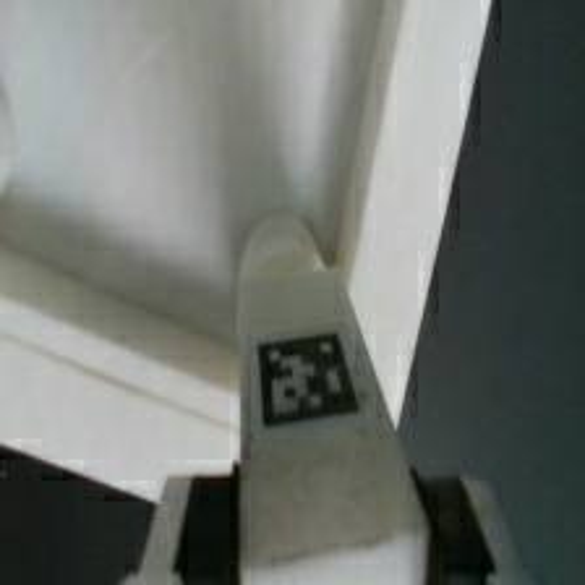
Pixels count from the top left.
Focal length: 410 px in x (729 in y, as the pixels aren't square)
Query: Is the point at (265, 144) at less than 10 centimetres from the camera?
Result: No.
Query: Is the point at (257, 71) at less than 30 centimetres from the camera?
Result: Yes.
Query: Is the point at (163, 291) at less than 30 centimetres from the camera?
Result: Yes.
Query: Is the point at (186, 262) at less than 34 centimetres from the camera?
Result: Yes.
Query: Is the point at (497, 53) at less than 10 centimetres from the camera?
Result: No.
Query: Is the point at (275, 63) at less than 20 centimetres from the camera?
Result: Yes.
